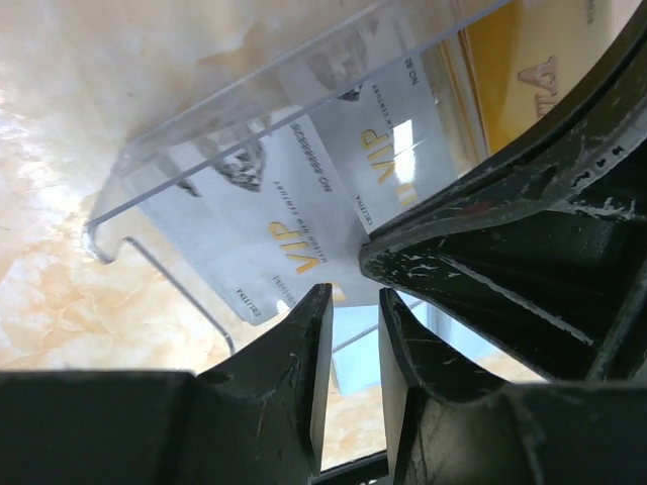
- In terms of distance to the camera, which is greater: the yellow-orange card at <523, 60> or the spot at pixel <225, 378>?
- the yellow-orange card at <523, 60>
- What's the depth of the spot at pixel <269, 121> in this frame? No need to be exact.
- 15 cm
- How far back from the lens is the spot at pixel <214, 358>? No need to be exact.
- 25 cm
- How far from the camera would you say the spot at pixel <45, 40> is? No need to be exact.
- 15 cm
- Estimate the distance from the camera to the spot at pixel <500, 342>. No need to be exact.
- 13 cm
